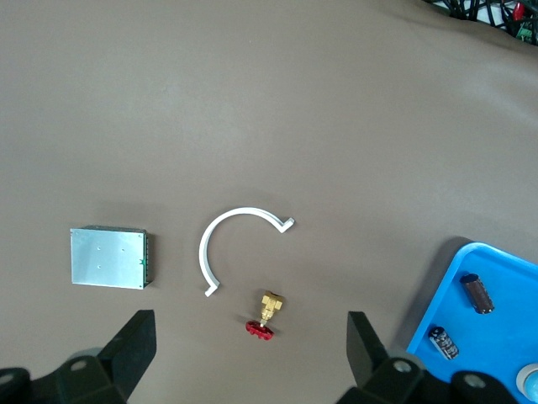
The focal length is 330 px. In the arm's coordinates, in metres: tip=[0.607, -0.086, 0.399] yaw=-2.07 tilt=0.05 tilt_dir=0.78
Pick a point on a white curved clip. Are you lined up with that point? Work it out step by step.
White curved clip: pixel (281, 226)
Going straight down, the gripper lands at: (277, 226)
Gap right in the picture ≈ 0.005 m
Gap up in the picture ≈ -0.001 m
Picture right, in the arm's axes = (cos(yaw), sin(yaw)) = (cos(-2.07), sin(-2.07)) = (-0.479, -0.878)
Picture up, in the arm's axes = (-sin(yaw), cos(yaw)) = (0.878, -0.479)
Move = gap right * picture right + gap up * picture up = 0.005 * (-0.479, -0.878) + (-0.001) * (0.878, -0.479) = (-0.003, -0.004) m
Goal = tip + move = (0.607, -0.086) + (-0.003, -0.004) = (0.604, -0.090) m
Length of the move = sqrt((-0.003)^2 + (-0.004)^2) = 0.005 m
Lined up (within 0.02 m)? 0.005 < 0.02, so yes
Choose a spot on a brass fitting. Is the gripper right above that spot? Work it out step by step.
Brass fitting: pixel (271, 302)
Going straight down, the gripper lands at: (277, 226)
Gap right in the picture ≈ -0.013 m
Gap up in the picture ≈ -0.130 m
Picture right, in the arm's axes = (cos(yaw), sin(yaw)) = (cos(-2.07), sin(-2.07)) = (-0.479, -0.878)
Picture up, in the arm's axes = (-sin(yaw), cos(yaw)) = (0.878, -0.479)
Move = gap right * picture right + gap up * picture up = -0.013 * (-0.479, -0.878) + (-0.130) * (0.878, -0.479) = (-0.108, 0.074) m
Goal = tip + move = (0.607, -0.086) + (-0.108, 0.074) = (0.499, -0.012) m
Length of the move = sqrt((-0.108)^2 + 0.074^2) = 0.131 m
Lined up (within 0.02 m)? 0.131 >= 0.02, so no
